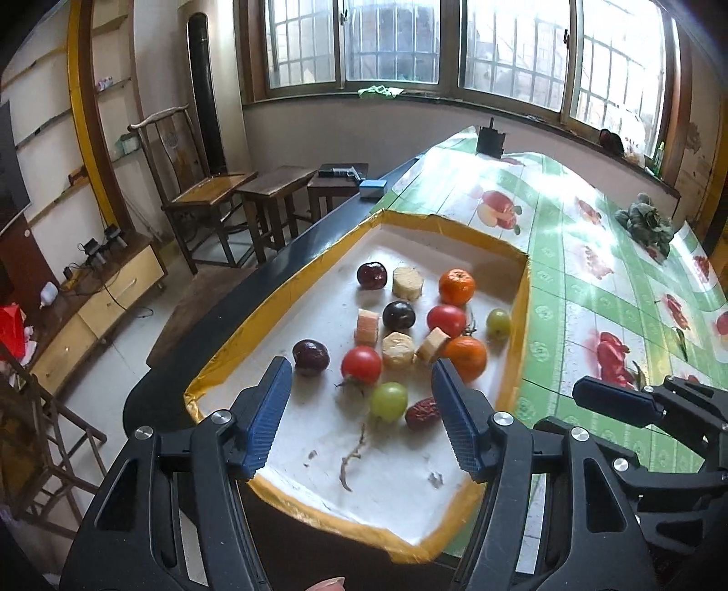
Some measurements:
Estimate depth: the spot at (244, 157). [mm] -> 1620 mm
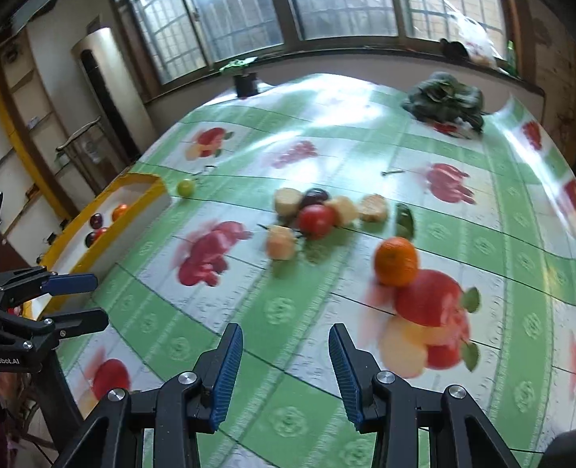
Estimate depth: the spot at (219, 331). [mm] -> 175 mm
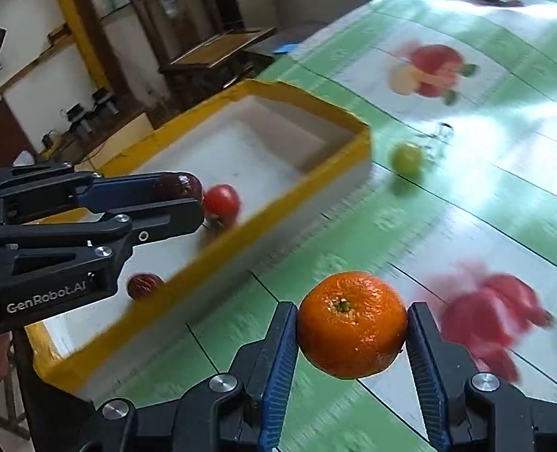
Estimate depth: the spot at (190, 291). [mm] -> 222 mm
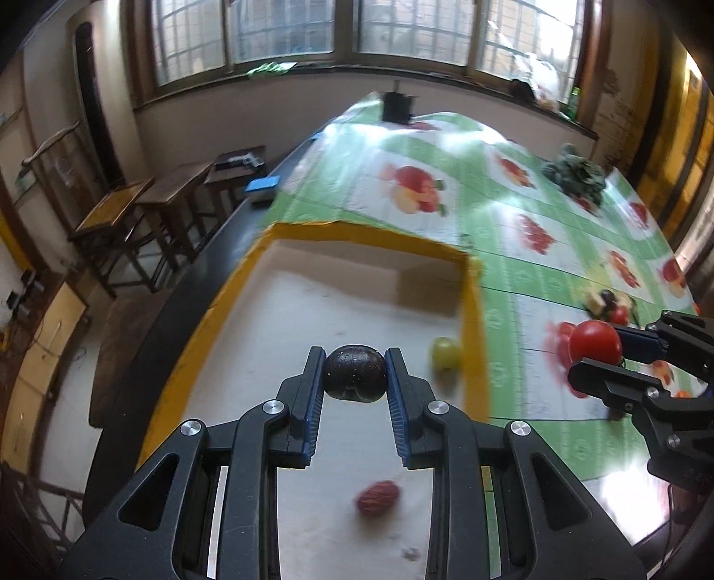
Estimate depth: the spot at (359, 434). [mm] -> 169 mm
